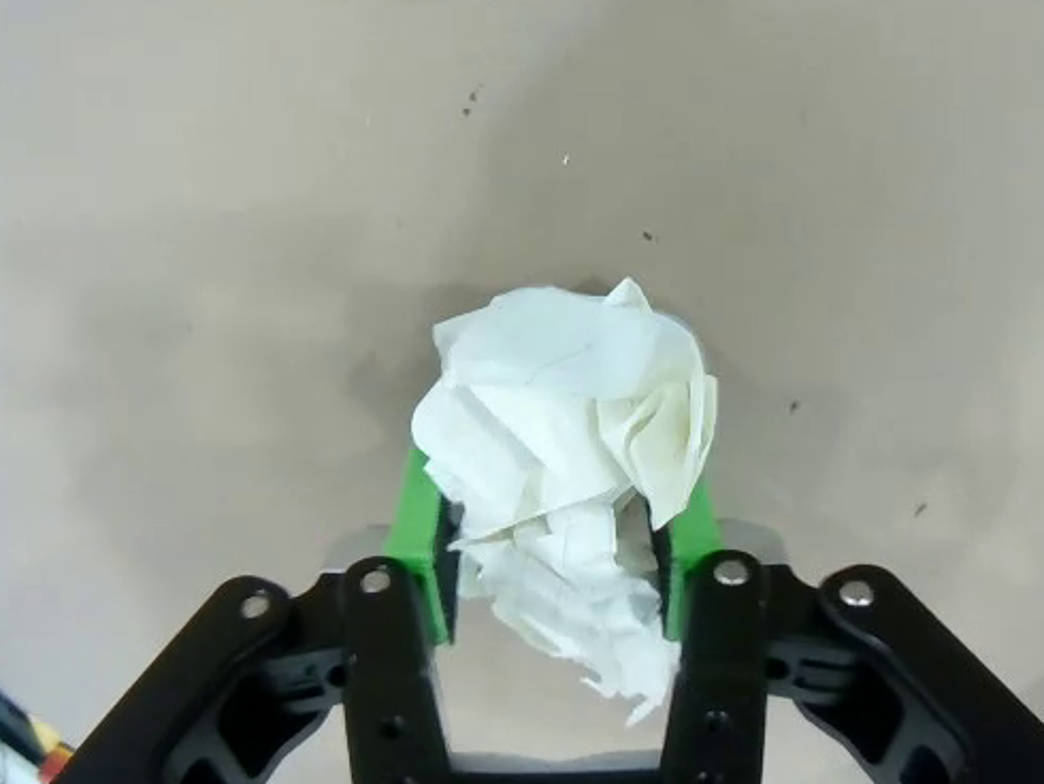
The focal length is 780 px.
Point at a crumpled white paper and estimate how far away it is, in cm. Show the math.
Position in the image: (567, 410)
Edge pixels: (425, 468), (684, 510)
Apparent size = sqrt((684 - 425)**2 + (510 - 468)**2) = 262 px
Actual size ~ 4.3 cm
Distance from the camera = focal length * actual size / apparent size = 780 * 4.3 / 262 = 12.8 cm
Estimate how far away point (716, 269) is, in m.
0.133
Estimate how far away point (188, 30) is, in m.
0.115
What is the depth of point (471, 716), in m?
0.203
